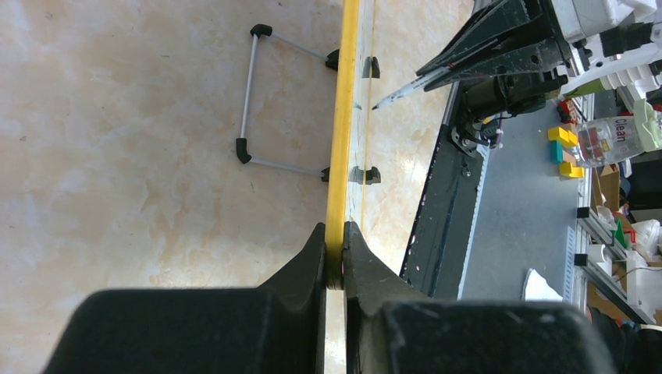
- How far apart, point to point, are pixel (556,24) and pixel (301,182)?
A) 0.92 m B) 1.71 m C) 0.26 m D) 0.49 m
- C
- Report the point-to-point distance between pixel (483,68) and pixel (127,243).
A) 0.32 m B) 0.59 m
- A
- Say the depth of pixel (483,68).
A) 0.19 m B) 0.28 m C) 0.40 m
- B
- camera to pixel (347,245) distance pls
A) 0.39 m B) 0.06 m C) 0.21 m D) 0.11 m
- D
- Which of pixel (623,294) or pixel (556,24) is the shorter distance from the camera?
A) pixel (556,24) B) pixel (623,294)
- A
